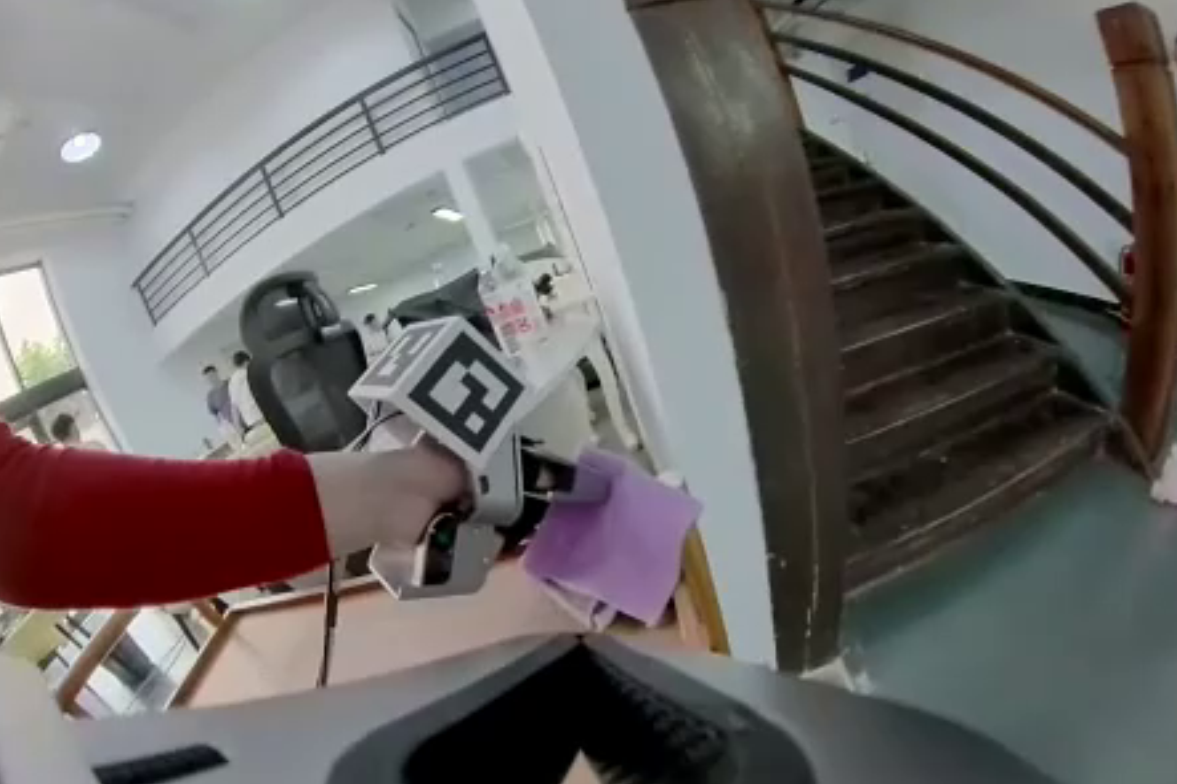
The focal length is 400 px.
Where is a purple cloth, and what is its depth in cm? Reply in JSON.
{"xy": [612, 551], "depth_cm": 31.8}
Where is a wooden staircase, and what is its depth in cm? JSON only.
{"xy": [947, 413], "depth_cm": 90.4}
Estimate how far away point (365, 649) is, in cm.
34.6
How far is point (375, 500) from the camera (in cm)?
21.9
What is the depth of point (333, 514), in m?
0.206
